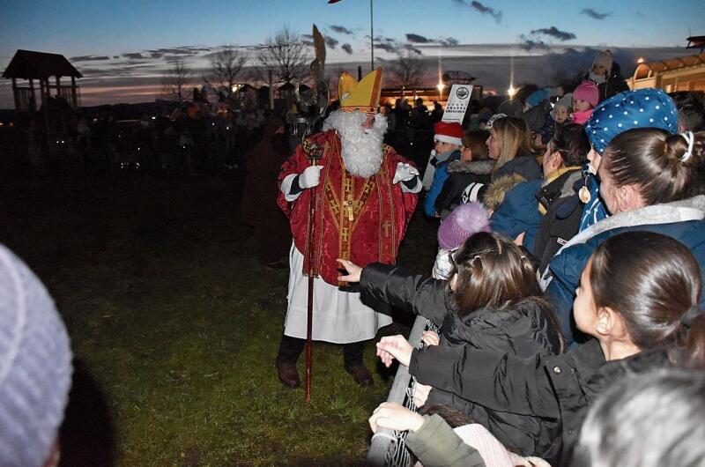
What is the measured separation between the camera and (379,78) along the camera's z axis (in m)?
4.16

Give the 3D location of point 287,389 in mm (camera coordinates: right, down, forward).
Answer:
(-491, 1180, 4352)

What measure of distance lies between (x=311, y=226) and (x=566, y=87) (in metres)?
7.07

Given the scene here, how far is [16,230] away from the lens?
33.4 feet

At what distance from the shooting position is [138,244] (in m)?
9.11

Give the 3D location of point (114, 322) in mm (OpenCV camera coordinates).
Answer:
(-2423, 909, 5832)

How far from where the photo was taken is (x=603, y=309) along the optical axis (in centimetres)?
167

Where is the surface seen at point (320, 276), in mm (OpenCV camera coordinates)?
(-230, 306, 4105)

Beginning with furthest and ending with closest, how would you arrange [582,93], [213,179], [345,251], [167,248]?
1. [213,179]
2. [167,248]
3. [582,93]
4. [345,251]

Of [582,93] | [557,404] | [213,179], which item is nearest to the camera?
[557,404]

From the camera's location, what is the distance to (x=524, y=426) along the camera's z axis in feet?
7.02

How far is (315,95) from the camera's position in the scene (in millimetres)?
4859

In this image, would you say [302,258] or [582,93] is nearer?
[302,258]

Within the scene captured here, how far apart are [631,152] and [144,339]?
4626 millimetres

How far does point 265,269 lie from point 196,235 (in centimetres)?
249

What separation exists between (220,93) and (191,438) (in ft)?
80.1

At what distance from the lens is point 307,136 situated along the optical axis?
14.0 feet

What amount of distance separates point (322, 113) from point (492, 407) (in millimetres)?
3072

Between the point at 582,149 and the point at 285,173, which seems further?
the point at 285,173

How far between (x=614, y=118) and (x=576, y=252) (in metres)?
0.69

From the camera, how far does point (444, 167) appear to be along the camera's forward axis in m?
5.46

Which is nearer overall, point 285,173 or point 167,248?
point 285,173

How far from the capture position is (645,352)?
5.08ft
